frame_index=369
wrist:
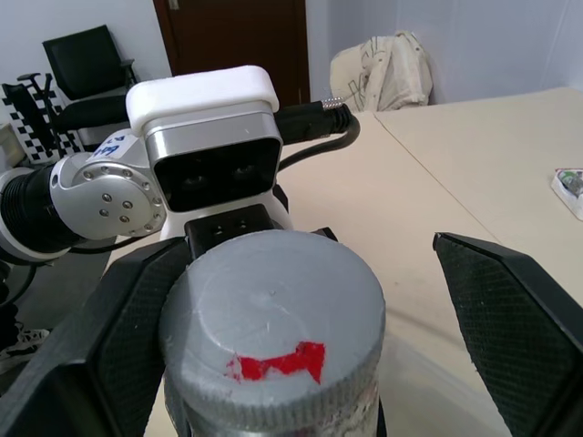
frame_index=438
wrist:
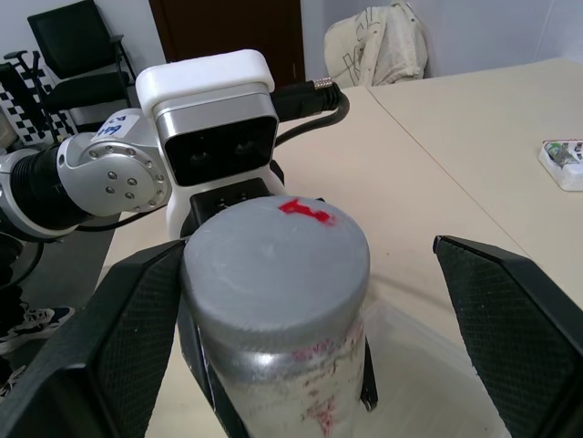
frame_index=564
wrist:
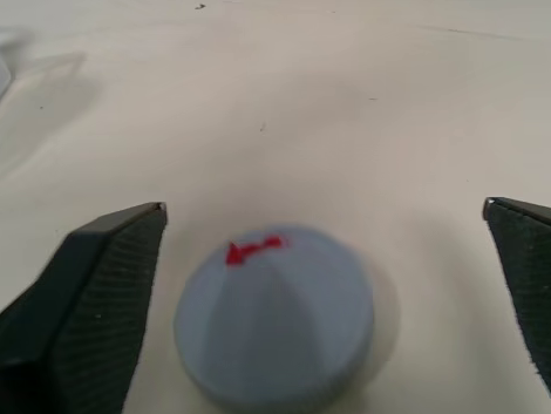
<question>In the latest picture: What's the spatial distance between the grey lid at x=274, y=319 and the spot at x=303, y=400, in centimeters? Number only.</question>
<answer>1.9</answer>
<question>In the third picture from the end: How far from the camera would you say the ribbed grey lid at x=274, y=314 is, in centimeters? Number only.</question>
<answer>7.0</answer>
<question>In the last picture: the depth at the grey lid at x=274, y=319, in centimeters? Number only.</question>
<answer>11.2</answer>
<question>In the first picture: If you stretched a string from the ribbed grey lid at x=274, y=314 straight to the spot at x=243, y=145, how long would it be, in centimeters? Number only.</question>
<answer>5.8</answer>
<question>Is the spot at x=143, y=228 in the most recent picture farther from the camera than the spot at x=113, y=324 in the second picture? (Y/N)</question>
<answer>Y</answer>
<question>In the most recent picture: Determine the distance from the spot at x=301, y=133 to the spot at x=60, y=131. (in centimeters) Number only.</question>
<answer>11.4</answer>
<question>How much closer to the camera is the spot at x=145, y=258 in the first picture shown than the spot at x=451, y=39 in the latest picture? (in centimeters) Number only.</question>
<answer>15.3</answer>
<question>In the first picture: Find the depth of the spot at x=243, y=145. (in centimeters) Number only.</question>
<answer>11.1</answer>
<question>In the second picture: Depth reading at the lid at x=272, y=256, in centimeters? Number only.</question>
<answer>8.7</answer>
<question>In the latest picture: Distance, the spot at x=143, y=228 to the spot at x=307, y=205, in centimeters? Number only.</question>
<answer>7.1</answer>
